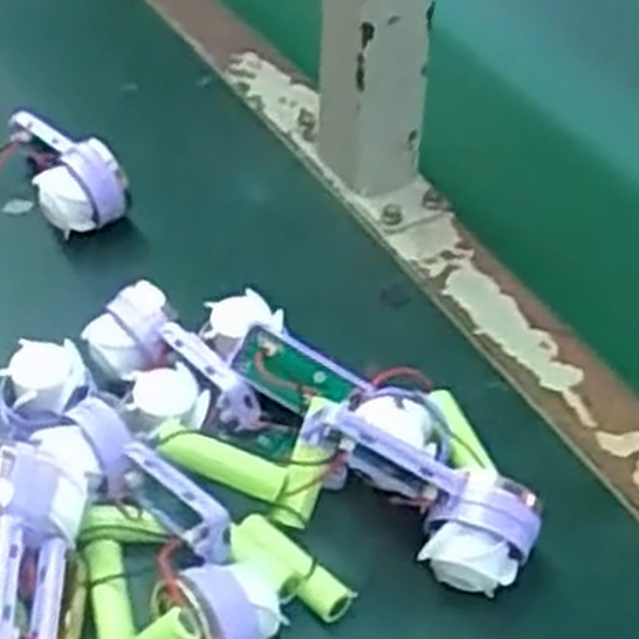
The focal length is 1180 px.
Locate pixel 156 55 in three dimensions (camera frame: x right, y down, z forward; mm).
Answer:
(-104, -165, 765)

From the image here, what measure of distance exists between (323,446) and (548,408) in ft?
0.434

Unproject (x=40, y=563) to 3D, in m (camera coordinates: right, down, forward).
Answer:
(-0.098, 0.086, 0.404)

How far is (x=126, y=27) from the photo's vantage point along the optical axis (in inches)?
31.61

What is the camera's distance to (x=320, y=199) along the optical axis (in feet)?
2.063

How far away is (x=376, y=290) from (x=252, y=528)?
6.65 inches

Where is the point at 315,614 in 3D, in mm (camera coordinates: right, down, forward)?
(-1, 107, 423)

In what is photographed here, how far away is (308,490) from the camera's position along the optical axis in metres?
0.431

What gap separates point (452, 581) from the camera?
42.8cm

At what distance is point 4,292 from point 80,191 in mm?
63

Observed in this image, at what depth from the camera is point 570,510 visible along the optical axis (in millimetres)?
466

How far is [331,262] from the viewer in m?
0.591

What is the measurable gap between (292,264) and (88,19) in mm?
339

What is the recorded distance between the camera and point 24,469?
0.413 meters

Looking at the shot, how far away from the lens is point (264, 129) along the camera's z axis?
69.1 cm

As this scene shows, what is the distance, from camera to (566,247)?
2.470 feet
